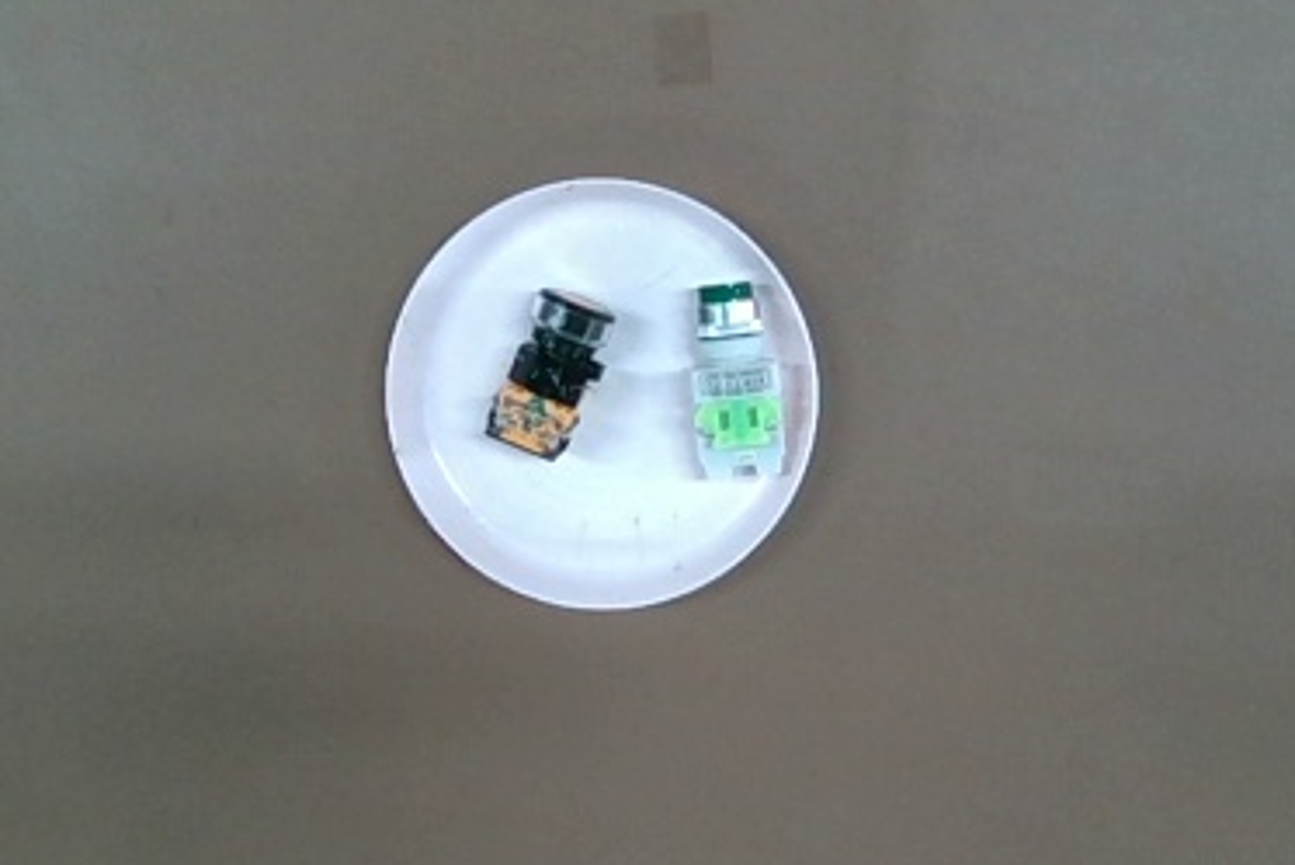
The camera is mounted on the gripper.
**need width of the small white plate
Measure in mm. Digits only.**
186

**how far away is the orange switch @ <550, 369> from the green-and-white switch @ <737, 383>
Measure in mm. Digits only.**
78

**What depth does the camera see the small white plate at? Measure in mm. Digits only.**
599

